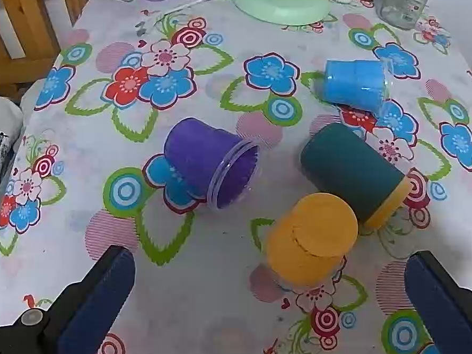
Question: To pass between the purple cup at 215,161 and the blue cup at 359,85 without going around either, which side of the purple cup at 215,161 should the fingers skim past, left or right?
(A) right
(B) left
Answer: (A)

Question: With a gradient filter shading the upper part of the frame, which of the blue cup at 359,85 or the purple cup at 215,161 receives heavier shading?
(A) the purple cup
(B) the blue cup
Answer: (B)

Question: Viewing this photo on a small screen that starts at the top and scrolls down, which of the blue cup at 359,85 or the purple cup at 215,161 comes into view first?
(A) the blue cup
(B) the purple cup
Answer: (A)

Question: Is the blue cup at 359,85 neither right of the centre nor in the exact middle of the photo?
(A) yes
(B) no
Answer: (B)

